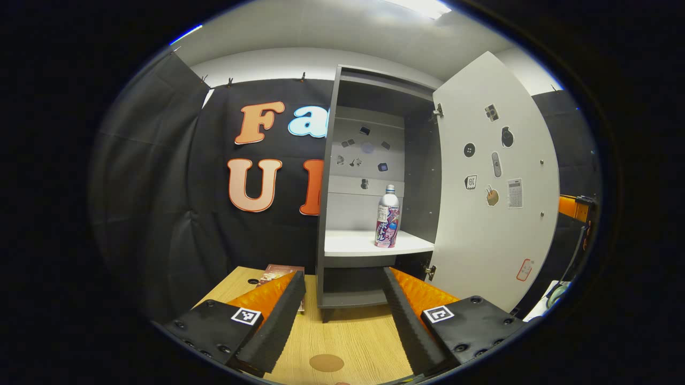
Prompt: How far does the camera sit from the cabinet shelf at (353,243), in cm? No need to be exact. Digits only.
Response: 48

Prompt: What is the depth value of pixel (439,243), in cm? No need to be exact. Digits only.
Response: 43

Prompt: how far away is pixel (307,183) from the camera in this shot
Measure in cm. No need to be exact. Digits only.
Response: 83

Prompt: The cabinet shelf at (353,243) to the bottle at (388,216), how far, in cm? No need to be exact. Digits only.
Response: 13

Prompt: How far off is pixel (480,210) from pixel (286,182), in cm? No need to be exact. Digits only.
Response: 80

Prompt: Not the pixel distance, the real one: how far is pixel (373,96) from pixel (307,183), in cm? No need to be exact. Digits only.
Response: 54

Prompt: I'm trying to figure out if the bottle at (388,216) or pixel (286,182) is closer to the camera. Which?
Response: bottle at (388,216)

Prompt: Next, the distance between pixel (439,243) and pixel (265,172). Measure in cm. No need to be exact. Digits only.
Response: 83

